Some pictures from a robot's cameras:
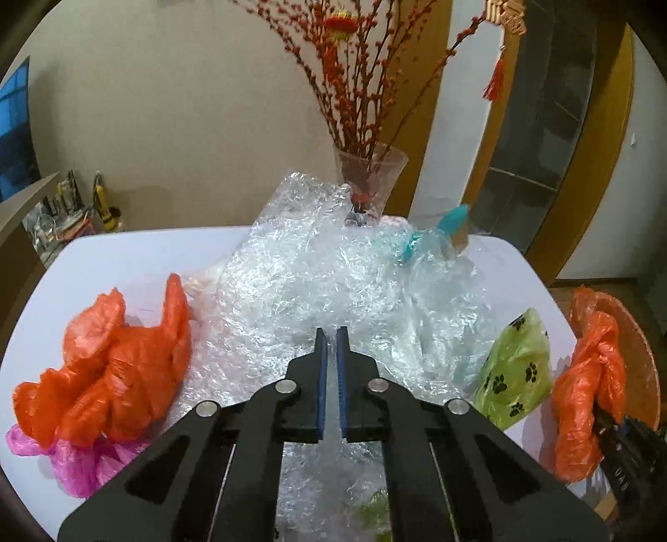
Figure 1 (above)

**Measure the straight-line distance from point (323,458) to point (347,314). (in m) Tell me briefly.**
~0.089 m

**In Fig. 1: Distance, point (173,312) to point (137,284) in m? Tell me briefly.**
roughly 0.115 m

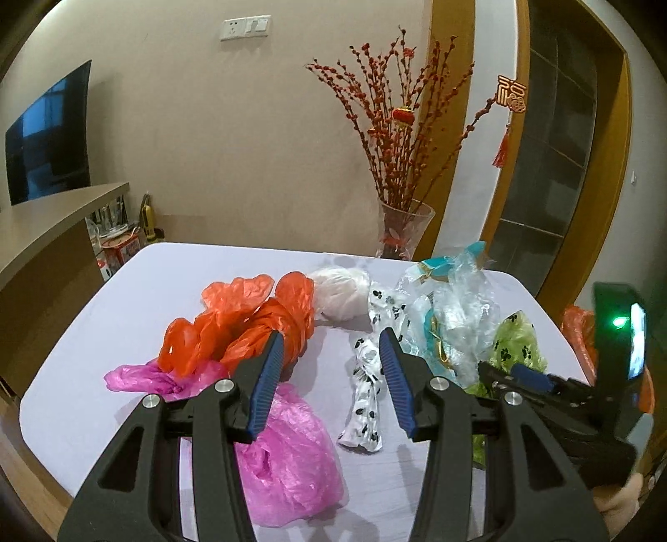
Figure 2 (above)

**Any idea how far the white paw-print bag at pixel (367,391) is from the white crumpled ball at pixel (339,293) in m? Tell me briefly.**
About 0.105 m.

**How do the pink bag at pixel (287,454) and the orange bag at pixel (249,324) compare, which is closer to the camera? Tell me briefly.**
The pink bag sits closer.

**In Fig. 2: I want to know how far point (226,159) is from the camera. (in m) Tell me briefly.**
It's roughly 0.784 m from the lens.

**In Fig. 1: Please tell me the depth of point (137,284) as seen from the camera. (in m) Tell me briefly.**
About 0.205 m.

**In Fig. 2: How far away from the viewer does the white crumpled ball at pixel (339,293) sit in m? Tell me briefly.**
Its depth is about 0.258 m.

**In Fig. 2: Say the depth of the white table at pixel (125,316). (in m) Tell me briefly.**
It's about 0.231 m away.

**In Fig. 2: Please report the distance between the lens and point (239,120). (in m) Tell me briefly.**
Its depth is about 0.710 m.

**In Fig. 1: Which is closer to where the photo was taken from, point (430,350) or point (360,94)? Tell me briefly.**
The closer one is point (430,350).

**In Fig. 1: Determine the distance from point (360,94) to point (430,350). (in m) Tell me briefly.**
Just about 0.376 m.

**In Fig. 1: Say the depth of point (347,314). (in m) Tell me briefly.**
It's 0.133 m away.

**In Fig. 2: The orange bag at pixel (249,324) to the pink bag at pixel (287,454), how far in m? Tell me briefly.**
About 0.099 m apart.

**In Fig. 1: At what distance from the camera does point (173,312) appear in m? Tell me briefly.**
Somewhere near 0.141 m.

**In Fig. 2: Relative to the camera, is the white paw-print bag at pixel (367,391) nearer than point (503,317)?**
yes

